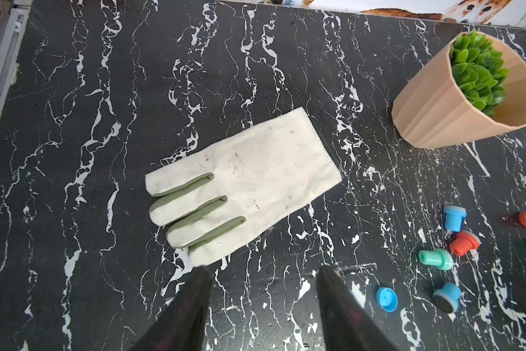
Prompt: When the white glove is pulled away from the potted plant, which side of the white glove goes last, left or right?
Response: right

Prompt: From the camera's viewpoint, should the potted plant be moved left or right to close the sideways gap to the white glove?
Response: left

